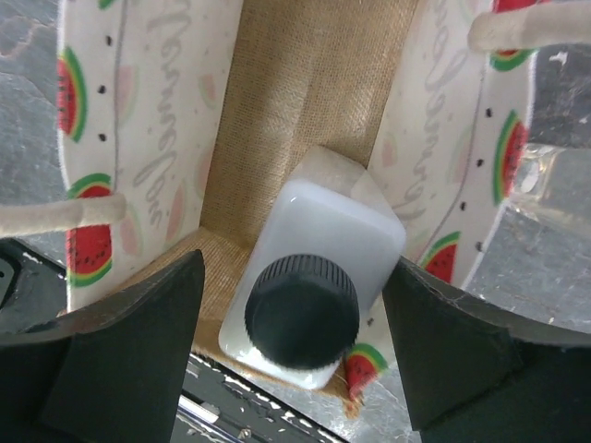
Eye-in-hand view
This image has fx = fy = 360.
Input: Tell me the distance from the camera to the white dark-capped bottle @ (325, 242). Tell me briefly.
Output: Depth: 11.8 centimeters.
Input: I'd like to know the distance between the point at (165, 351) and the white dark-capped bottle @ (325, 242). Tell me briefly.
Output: Roughly 5.9 centimeters in a straight line.
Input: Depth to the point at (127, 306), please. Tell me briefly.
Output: Around 8.9 centimeters.
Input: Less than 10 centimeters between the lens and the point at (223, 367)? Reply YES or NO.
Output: NO.
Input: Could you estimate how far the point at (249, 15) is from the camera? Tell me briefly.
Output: Maybe 24.7 centimeters.
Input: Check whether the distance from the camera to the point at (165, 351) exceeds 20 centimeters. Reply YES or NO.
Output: NO.
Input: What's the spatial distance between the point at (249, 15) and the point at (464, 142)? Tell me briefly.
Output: Estimated: 18.0 centimeters.
